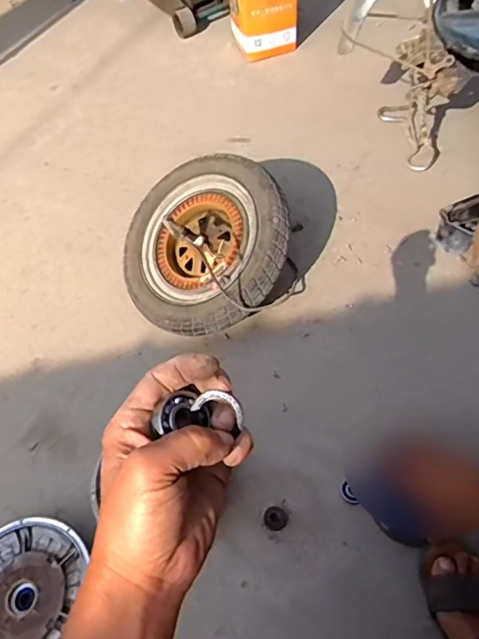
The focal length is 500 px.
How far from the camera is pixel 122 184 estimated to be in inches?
48.01

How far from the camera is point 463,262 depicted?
927mm

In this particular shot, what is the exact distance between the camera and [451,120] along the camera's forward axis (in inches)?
41.85

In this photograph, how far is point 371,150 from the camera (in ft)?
3.688

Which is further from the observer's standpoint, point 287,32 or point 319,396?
point 287,32

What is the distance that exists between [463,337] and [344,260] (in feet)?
0.877

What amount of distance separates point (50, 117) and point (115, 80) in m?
0.213

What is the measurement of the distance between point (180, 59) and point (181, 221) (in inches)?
27.76

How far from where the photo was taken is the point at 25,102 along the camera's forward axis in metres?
1.409

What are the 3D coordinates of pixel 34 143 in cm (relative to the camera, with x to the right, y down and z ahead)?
(-53.8, -46.2, 130.4)

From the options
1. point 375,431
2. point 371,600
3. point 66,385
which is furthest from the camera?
point 66,385

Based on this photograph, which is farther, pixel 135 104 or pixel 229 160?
pixel 135 104

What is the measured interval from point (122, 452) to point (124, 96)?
1.318 metres

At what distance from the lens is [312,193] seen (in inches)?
42.64

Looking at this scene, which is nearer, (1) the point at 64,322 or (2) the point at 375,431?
(2) the point at 375,431

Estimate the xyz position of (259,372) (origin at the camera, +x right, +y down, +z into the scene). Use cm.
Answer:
(3.6, 9.3, 87.6)

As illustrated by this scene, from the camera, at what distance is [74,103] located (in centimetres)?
138.4

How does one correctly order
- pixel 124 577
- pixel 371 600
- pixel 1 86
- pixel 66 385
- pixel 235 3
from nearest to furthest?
pixel 124 577
pixel 371 600
pixel 66 385
pixel 235 3
pixel 1 86

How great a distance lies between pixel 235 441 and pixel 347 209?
0.836 metres

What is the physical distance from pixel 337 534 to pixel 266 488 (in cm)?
12.1

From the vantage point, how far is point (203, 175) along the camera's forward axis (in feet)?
3.100

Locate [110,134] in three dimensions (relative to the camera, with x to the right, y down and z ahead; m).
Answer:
(-0.345, -0.496, 1.327)

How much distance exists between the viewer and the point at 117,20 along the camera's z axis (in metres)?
1.501
